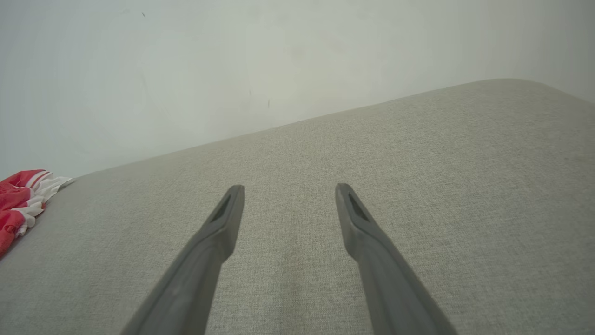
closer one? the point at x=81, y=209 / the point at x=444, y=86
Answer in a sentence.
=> In the comparison between the point at x=81, y=209 and the point at x=444, y=86, the closer to the camera is the point at x=81, y=209.
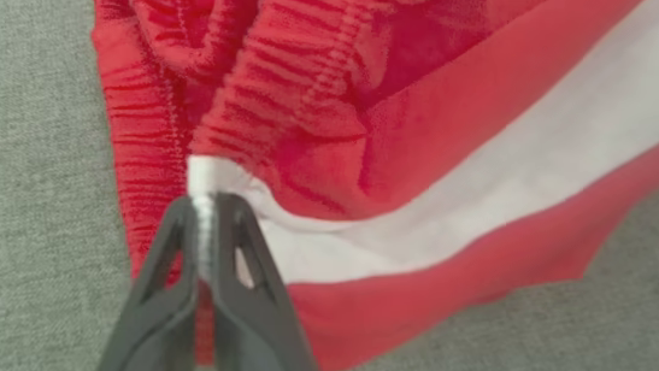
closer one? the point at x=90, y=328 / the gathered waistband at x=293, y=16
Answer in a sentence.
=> In the comparison between the point at x=90, y=328 and the gathered waistband at x=293, y=16, the closer to the camera is the gathered waistband at x=293, y=16.
